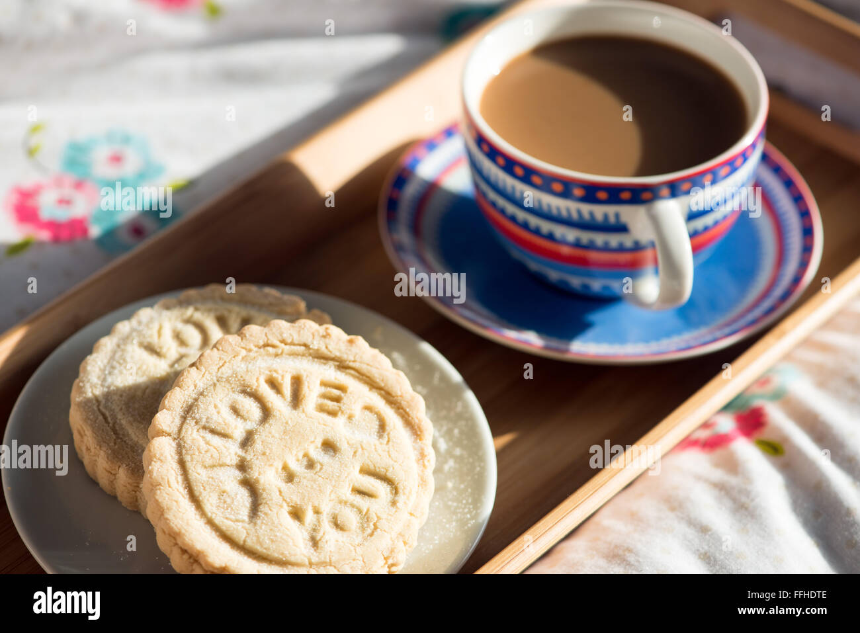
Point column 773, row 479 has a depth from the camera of 46 centimeters.
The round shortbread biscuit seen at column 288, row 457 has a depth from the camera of 41 centimeters.
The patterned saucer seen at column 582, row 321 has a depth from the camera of 49 centimeters.
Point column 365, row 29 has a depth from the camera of 67 centimeters.
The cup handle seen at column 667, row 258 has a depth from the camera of 45 centimeters.
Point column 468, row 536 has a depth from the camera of 43 centimeters.
